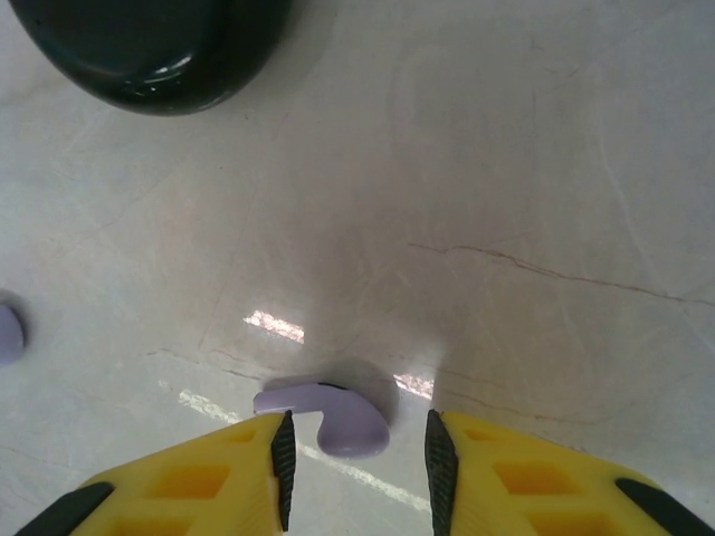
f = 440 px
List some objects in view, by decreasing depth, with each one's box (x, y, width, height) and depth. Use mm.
- purple plastic object: [254, 383, 136, 76]; 93 mm
- dark green bowl: [10, 0, 282, 115]; 67 mm

